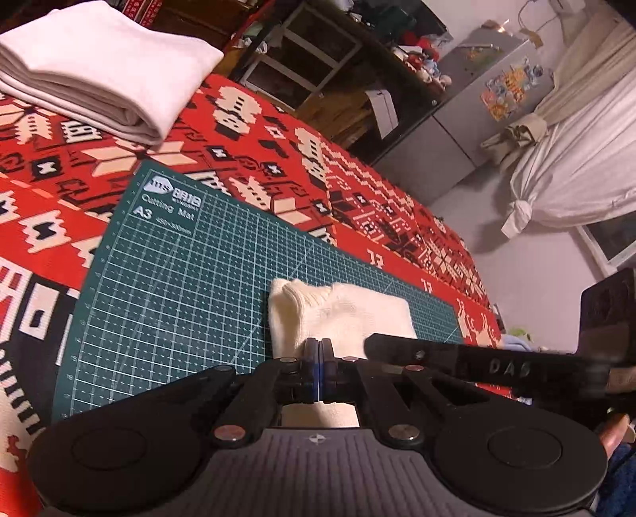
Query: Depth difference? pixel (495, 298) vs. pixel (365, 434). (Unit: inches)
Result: 51
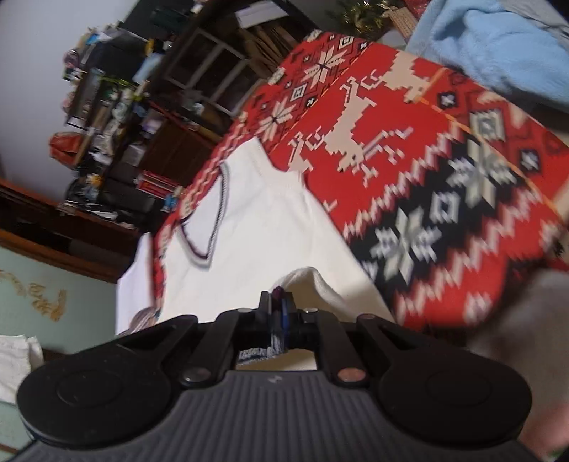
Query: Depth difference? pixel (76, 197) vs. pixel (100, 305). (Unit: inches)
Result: 12
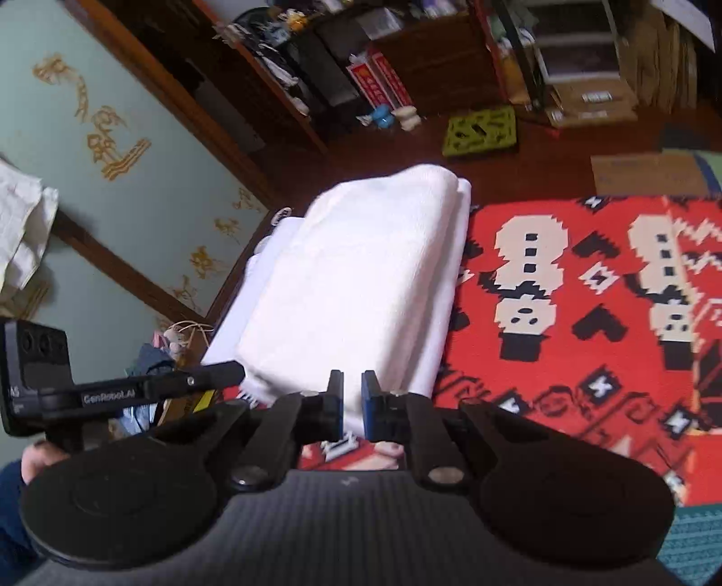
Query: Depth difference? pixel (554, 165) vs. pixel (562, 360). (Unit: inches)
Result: 29
